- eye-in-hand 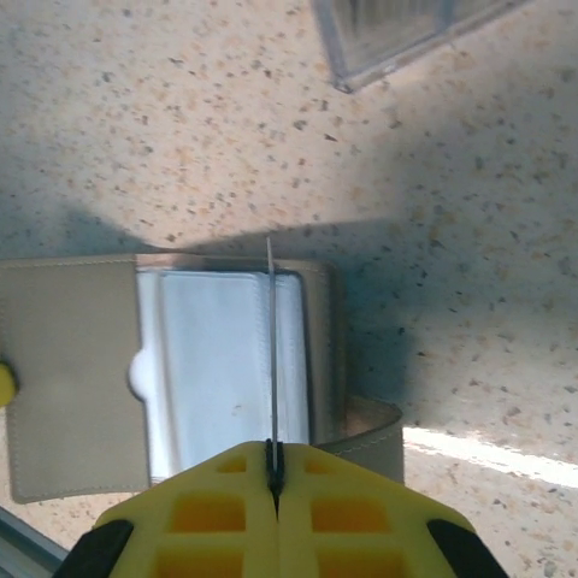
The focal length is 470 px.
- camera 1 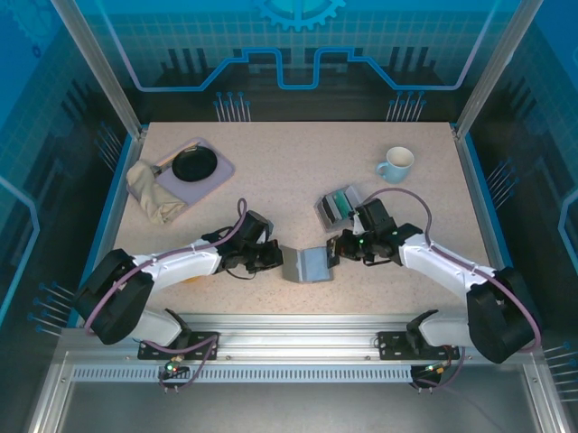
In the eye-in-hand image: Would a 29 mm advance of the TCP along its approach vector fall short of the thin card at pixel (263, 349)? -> yes
